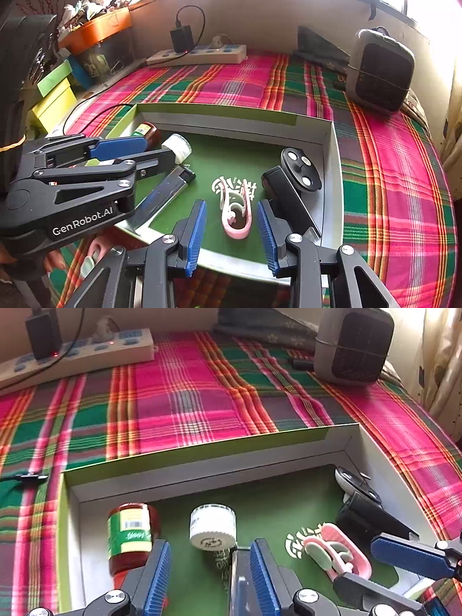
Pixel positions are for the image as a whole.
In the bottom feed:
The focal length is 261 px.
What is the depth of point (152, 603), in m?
0.080
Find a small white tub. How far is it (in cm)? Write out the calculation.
Position in the image: (212, 528)
Edge pixels: (189, 528), (236, 528)
Apparent size = 236 - 189 = 47 px
True size ≈ 2.7 cm
Depth = focal length · true size / apparent size = 261 · 2.7 / 47 = 15.0 cm
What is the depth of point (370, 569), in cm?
13.6
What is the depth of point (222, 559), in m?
0.156
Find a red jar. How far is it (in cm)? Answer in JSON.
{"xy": [130, 534], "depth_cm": 13.0}
